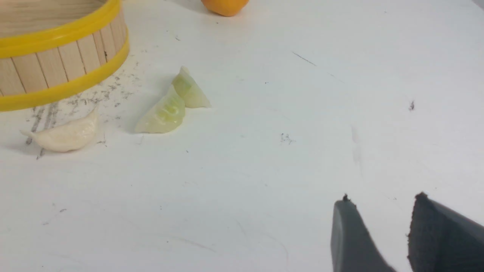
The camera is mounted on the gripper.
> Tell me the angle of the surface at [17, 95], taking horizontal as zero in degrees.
88°
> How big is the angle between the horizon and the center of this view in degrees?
43°
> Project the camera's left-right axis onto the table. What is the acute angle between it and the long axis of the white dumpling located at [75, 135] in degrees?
30°
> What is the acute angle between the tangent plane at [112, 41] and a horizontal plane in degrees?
90°
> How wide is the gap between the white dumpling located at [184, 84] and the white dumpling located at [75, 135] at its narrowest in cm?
7.3 centimeters
